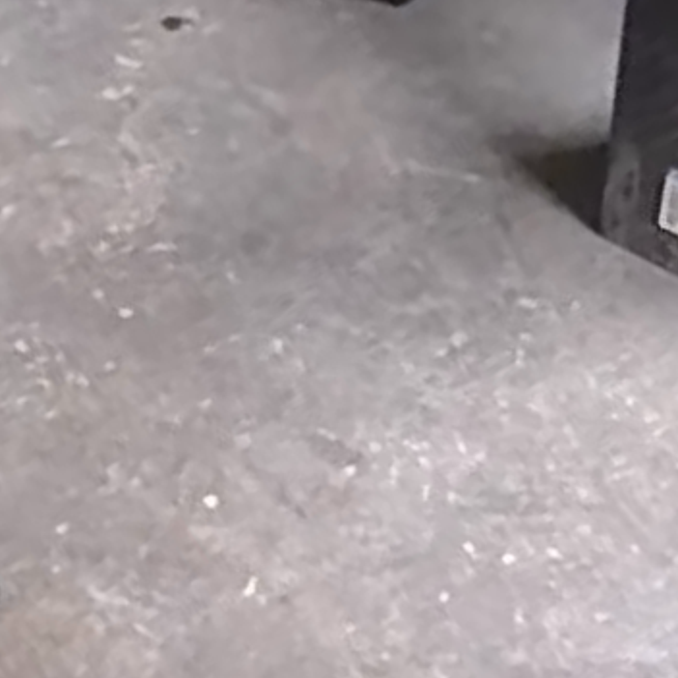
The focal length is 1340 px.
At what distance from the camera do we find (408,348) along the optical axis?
0.906 meters

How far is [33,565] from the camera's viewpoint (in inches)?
31.69

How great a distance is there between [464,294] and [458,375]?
7.4cm

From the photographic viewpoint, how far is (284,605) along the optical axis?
779mm

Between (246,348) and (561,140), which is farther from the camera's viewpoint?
(561,140)

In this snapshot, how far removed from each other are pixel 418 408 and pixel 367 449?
0.046m

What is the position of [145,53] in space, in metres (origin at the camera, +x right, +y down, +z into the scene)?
(-0.162, -0.239, 1.139)

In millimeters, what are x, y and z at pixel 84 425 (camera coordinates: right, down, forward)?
(-167, 57, 879)

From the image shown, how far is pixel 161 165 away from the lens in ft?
3.429

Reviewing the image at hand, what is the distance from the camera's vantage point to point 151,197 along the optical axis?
1.015m

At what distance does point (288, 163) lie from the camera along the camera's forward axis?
3.427 feet

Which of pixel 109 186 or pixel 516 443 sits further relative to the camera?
pixel 109 186

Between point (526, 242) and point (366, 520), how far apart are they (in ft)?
0.860

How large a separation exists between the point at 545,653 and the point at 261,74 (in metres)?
0.568

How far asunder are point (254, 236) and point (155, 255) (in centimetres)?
7.3

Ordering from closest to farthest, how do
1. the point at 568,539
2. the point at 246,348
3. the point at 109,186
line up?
1. the point at 568,539
2. the point at 246,348
3. the point at 109,186

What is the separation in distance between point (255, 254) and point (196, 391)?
132 mm

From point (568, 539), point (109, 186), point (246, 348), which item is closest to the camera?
point (568, 539)

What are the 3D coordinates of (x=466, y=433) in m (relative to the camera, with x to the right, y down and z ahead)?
(0.082, 0.061, 0.855)

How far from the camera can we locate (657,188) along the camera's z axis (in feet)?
2.944

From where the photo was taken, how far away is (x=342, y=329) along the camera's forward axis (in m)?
0.920

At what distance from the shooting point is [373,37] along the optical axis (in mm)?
1147
